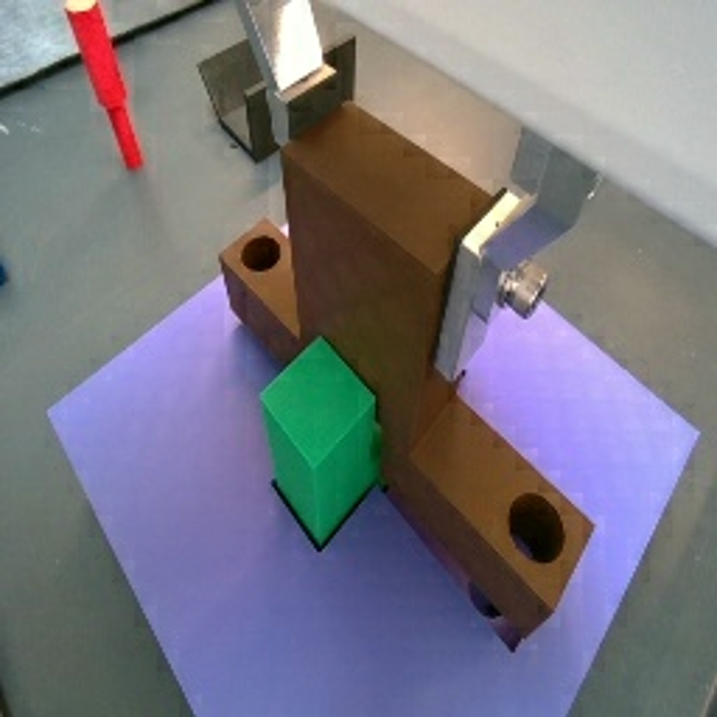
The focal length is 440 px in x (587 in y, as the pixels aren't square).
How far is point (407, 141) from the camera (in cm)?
14.2
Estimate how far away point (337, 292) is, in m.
0.15
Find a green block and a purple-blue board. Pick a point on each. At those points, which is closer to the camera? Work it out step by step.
Green block: pixel (320, 415), depth ≈ 15.5 cm
Purple-blue board: pixel (166, 443), depth ≈ 20.7 cm
Depths: 15.5 < 20.7
Answer: green block
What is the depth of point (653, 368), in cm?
29.9
